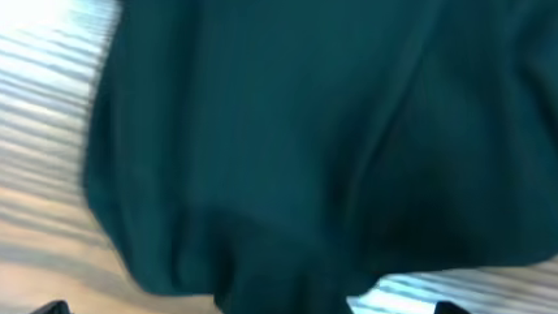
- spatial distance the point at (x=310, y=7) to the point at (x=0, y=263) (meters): 0.208
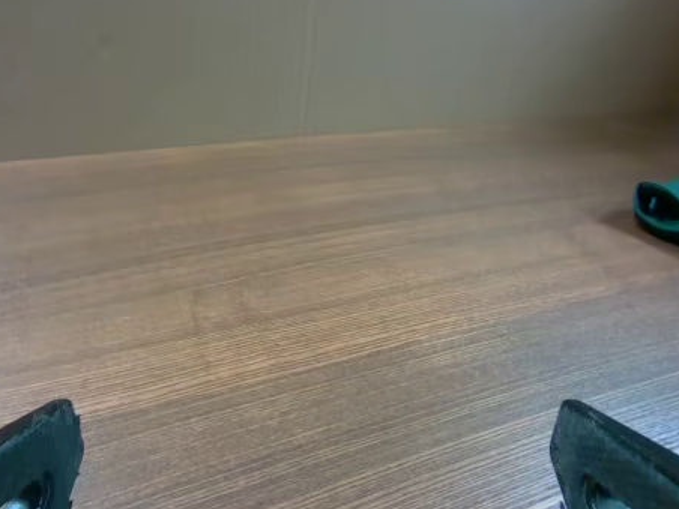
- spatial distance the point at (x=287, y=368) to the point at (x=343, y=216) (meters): 0.207
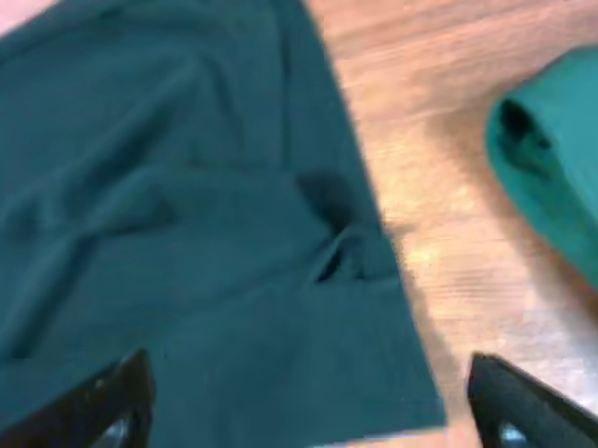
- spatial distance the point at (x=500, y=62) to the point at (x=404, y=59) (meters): 0.048
